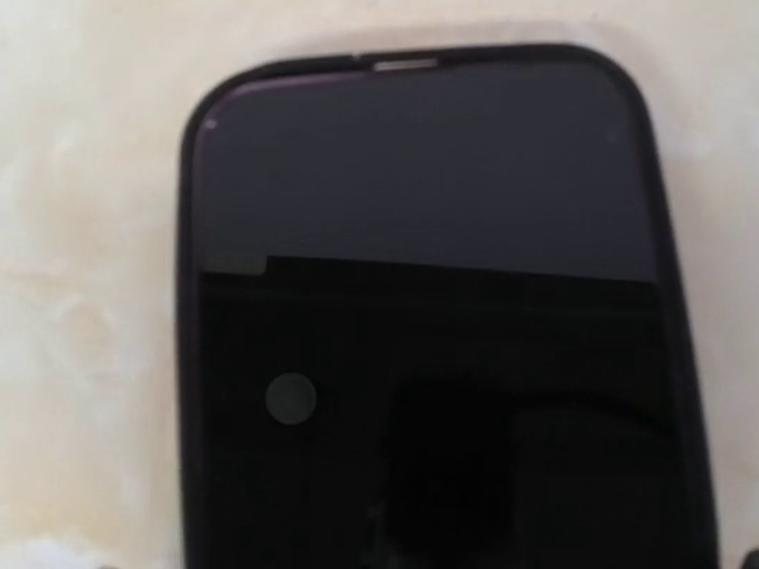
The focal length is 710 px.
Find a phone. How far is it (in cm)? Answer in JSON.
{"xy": [438, 375], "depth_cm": 11.0}
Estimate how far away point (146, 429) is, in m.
0.110
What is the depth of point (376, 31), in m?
0.128
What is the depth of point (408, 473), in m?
0.106
